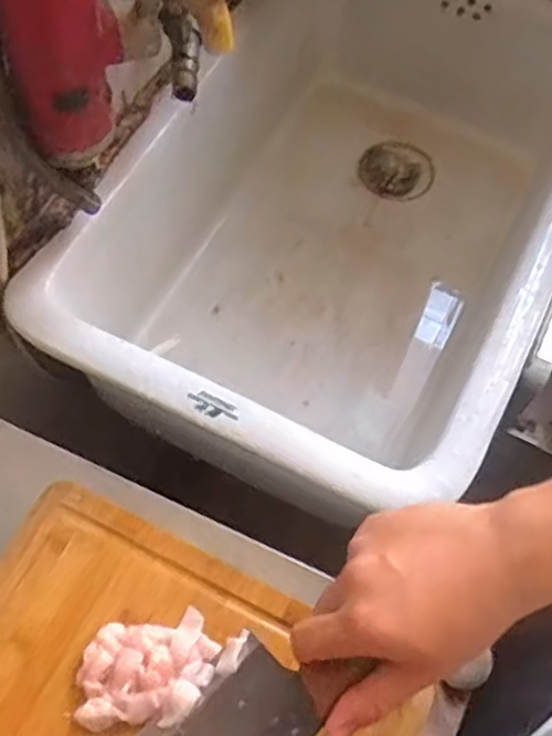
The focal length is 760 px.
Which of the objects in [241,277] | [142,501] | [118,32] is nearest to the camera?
[118,32]

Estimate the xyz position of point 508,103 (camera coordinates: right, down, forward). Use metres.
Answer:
(0.265, -0.301, 0.865)

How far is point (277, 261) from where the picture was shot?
34.00 inches

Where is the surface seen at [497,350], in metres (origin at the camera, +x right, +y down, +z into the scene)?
(0.177, -0.013, 0.600)

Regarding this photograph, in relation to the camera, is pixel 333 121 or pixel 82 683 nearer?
pixel 82 683

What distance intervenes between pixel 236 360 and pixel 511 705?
16.03 inches

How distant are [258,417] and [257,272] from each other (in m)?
0.316

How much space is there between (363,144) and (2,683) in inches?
28.27

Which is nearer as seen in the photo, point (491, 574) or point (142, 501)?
point (491, 574)

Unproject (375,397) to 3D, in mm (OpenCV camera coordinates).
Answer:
(103, 30, 773)

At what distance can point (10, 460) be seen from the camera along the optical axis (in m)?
0.560

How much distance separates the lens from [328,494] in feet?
1.800

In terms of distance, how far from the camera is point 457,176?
92.9 cm

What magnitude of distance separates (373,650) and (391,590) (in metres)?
0.030

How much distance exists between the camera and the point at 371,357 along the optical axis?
0.810 m

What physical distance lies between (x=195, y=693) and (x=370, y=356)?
454 mm

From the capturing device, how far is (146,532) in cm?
51.5

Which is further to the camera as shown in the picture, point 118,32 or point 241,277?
point 241,277

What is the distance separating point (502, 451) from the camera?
2.265 feet

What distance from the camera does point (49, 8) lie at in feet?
1.449

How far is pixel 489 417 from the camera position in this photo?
0.577 m

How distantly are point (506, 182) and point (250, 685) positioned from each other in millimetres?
694

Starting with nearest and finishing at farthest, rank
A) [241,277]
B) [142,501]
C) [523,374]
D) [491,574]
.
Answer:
[491,574], [142,501], [523,374], [241,277]
